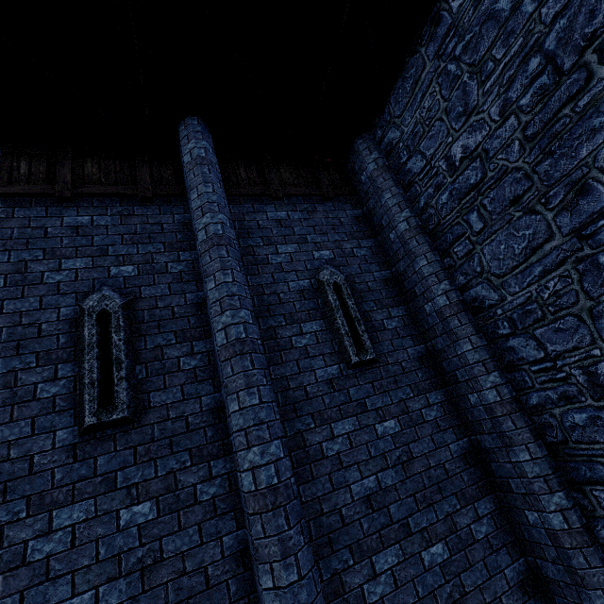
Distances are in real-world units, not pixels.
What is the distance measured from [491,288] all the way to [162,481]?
4.85 m

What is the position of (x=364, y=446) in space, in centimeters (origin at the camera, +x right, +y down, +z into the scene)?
(85, 196, 408)

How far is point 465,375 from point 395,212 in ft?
9.74

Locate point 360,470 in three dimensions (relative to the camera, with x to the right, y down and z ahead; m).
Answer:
(0.75, 2.19, 3.93)

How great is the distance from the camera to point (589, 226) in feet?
10.5

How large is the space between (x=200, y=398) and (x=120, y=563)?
1658mm

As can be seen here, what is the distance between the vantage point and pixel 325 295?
196 inches

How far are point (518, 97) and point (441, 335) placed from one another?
3.26 m

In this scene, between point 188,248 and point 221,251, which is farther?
point 188,248

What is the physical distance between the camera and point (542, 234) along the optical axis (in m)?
3.63

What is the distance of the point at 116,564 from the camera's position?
2922 millimetres

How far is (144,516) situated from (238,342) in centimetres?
202

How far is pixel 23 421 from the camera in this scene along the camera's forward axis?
10.6ft

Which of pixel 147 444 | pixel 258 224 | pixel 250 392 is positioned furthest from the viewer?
pixel 258 224

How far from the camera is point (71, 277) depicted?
4.05 m

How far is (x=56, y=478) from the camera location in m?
3.09

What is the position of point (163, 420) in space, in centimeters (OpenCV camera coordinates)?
(-164, 141, 359)

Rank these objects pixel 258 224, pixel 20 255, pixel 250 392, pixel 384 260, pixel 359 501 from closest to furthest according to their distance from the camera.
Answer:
pixel 250 392
pixel 359 501
pixel 20 255
pixel 258 224
pixel 384 260

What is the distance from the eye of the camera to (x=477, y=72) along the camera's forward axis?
4.09 m

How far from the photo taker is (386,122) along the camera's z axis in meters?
5.83

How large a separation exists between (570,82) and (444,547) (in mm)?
5530

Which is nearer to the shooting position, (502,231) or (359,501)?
(359,501)

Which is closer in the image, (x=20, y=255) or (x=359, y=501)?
(x=359, y=501)
